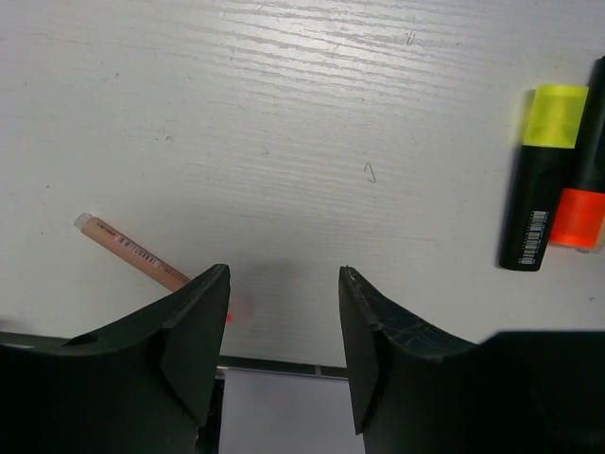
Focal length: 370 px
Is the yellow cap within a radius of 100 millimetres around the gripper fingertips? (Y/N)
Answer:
N.
